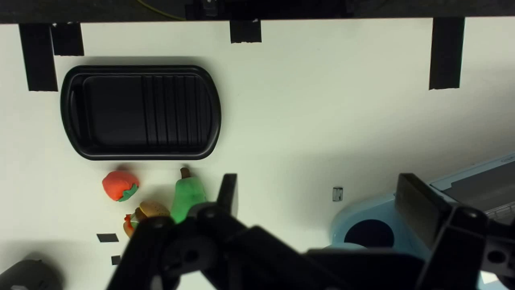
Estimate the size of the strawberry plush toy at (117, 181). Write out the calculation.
Actual size ≈ 5.2 cm
Edges: (109, 173), (131, 195)
Apparent size = √((131 - 109)² + (195 - 173)²) = 31 px
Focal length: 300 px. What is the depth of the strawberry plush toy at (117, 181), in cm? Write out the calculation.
Distance from the camera = focal length × actual size / apparent size = 300 × 5.2 / 31 = 50.3 cm
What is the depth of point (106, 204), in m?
0.543
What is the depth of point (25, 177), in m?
0.530
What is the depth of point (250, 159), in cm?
52.1
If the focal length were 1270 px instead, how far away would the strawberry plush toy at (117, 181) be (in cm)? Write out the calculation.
Distance from the camera = focal length × actual size / apparent size = 1270 × 5.2 / 31 = 213.0 cm
